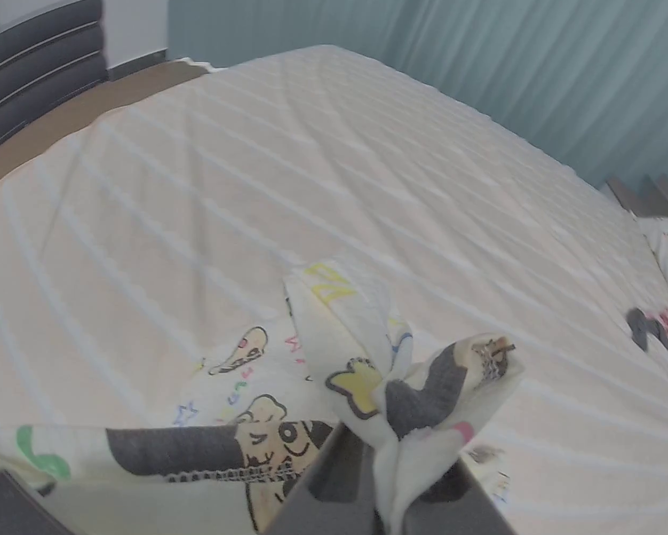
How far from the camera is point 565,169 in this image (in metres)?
0.86

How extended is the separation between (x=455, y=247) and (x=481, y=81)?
1135 millimetres

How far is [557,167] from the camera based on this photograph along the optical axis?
838 millimetres

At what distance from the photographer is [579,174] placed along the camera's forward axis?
1.08m

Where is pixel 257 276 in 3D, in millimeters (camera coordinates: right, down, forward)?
(-92, 11, 332)

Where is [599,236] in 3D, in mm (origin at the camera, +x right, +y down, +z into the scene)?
(793, -85, 593)

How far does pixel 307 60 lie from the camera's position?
31.80 inches

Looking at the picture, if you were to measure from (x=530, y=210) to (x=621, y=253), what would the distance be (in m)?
0.43

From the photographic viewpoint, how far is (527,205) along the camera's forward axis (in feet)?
1.83

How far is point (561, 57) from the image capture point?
75.6cm

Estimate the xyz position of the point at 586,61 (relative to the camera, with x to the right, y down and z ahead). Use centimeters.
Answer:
(107.8, -92.2, 70.4)

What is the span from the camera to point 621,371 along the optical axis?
329 mm

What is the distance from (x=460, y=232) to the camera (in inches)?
17.73

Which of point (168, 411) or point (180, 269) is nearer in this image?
point (168, 411)

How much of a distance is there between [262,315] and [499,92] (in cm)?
140.9

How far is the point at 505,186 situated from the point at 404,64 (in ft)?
3.12

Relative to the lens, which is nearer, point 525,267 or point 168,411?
point 168,411

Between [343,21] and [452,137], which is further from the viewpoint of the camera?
[343,21]

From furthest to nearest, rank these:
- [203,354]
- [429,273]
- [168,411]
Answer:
[429,273]
[203,354]
[168,411]

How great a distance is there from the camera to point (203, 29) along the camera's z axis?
1.35 metres

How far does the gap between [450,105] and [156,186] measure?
0.97 metres

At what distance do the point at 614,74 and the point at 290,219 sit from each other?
1.55 meters

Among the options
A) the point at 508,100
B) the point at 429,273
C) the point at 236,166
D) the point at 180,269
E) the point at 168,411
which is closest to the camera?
the point at 168,411
